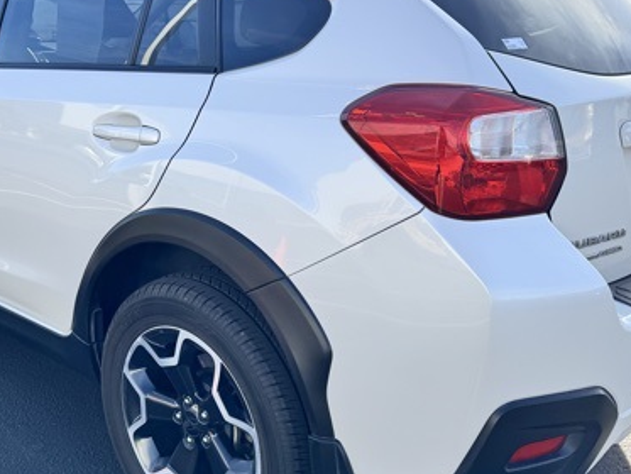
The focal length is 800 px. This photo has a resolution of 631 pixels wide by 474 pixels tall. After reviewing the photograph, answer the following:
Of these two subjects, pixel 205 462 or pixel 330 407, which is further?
pixel 205 462

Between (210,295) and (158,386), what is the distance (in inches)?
17.2

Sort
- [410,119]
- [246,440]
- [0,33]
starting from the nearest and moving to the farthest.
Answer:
[410,119]
[246,440]
[0,33]

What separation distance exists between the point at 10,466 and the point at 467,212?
1821 millimetres

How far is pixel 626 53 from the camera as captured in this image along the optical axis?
2177 mm

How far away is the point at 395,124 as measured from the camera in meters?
1.76

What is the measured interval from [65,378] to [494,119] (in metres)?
2.23

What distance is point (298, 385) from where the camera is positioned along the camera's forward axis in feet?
6.27

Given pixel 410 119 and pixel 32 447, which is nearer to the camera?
pixel 410 119

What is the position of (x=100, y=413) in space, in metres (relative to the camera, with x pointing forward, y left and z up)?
(3.01, 0.81, -0.67)

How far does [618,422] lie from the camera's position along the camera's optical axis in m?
1.94

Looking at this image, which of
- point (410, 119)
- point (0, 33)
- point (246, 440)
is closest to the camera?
point (410, 119)

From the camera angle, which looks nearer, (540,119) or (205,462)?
(540,119)

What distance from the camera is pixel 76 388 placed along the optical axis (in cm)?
318

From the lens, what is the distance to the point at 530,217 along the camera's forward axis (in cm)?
176

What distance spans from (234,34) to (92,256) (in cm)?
77

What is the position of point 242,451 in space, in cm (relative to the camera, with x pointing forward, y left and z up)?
(217, 20, -57)

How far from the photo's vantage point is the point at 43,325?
2.61 m

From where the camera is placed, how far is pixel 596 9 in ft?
7.29

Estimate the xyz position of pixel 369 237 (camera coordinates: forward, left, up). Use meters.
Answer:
(1.75, -0.11, 0.00)

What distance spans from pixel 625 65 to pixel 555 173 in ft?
1.71

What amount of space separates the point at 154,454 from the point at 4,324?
0.82 m

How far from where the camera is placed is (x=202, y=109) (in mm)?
2034
